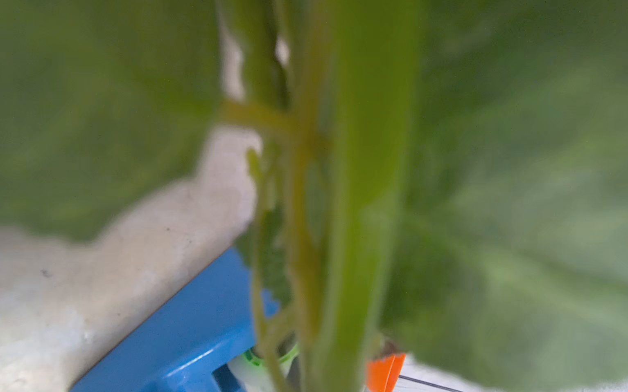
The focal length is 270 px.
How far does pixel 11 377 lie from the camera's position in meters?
0.084

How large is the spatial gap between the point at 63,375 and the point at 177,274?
0.049 metres

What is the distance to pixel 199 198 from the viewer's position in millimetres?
130

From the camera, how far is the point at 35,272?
0.272 ft

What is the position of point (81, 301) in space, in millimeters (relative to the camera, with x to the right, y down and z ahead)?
(-84, 36, 96)

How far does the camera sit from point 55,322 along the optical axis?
0.296ft

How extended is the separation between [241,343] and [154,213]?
69 millimetres

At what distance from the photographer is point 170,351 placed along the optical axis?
0.116m

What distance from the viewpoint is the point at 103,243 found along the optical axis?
0.097 metres

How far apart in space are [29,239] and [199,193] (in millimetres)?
60

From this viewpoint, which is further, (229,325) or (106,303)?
(229,325)

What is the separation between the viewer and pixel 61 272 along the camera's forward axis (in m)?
0.089

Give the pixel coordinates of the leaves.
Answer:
(57, 95)

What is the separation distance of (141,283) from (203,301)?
29 millimetres

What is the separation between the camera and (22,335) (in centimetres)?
8.4

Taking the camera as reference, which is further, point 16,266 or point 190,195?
point 190,195

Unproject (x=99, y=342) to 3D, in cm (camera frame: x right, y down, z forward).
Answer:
(-8.5, 5.4, 10.5)

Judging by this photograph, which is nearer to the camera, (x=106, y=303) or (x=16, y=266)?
(x=16, y=266)
